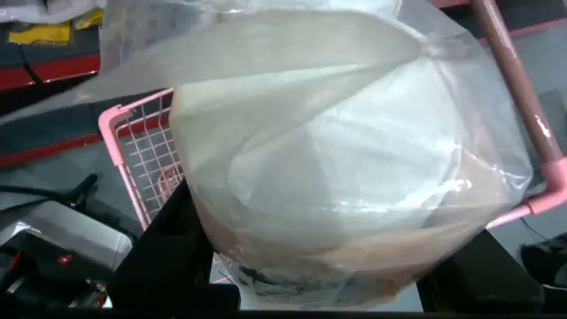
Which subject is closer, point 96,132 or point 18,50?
point 18,50

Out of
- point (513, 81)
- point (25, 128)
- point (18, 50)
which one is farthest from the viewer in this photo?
point (25, 128)

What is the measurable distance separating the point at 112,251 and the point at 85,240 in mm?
74

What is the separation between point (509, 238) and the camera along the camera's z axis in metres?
1.413

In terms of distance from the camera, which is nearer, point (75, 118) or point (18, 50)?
point (18, 50)

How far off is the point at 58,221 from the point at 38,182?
12.14 inches

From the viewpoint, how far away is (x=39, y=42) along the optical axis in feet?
1.966

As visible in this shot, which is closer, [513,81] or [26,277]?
[513,81]

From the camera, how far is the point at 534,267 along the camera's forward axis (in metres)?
1.354

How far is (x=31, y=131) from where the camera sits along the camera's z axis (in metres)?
0.920

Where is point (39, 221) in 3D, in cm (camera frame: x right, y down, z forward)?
(-64.3, 15.8, 75.9)

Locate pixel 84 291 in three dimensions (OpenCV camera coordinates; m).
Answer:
(-0.547, 0.359, 0.793)

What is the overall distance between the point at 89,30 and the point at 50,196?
645mm

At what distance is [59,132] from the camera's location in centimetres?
93.9

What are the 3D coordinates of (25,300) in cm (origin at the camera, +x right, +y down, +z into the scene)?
(-66.1, 35.7, 74.1)

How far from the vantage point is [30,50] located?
59.6 centimetres

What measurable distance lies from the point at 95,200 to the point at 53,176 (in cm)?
15.6

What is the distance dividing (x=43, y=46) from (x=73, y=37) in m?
0.059

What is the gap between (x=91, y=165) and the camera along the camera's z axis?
1008 mm

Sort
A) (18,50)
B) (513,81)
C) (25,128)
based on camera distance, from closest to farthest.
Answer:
(513,81) < (18,50) < (25,128)

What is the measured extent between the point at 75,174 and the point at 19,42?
52.9 cm

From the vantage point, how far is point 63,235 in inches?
30.24

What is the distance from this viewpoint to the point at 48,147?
0.934m
